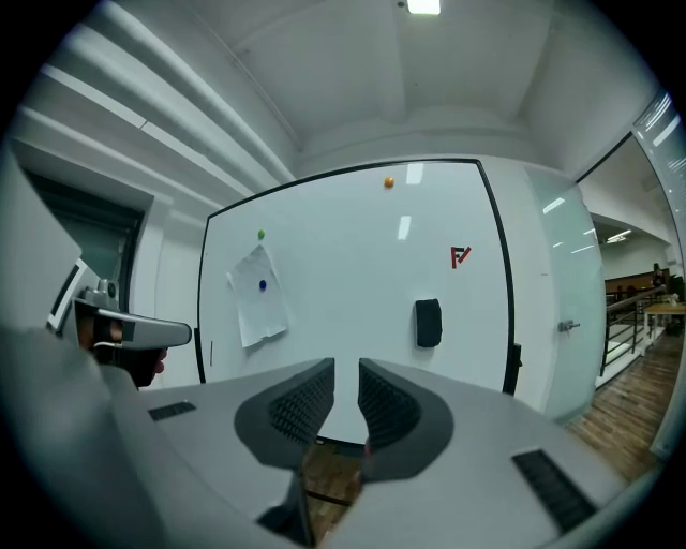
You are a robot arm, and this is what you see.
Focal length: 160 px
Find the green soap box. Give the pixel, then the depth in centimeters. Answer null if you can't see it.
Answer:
null
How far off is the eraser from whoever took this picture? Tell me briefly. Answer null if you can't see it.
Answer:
34.7 centimetres from the camera.
